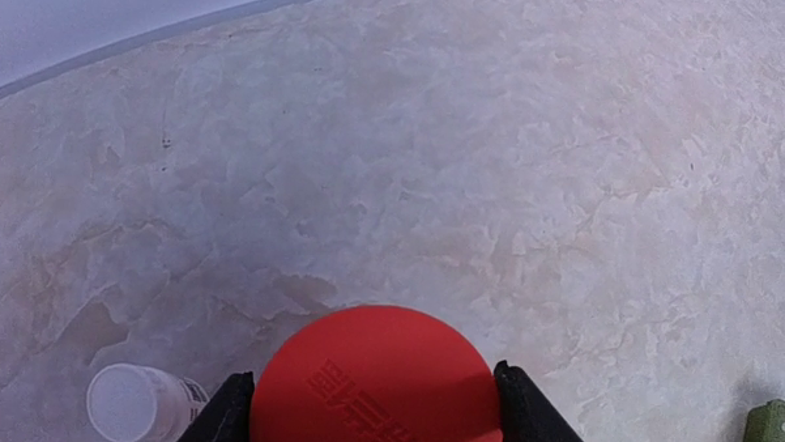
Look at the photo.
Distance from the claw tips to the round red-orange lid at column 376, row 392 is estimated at 0.5 inches.
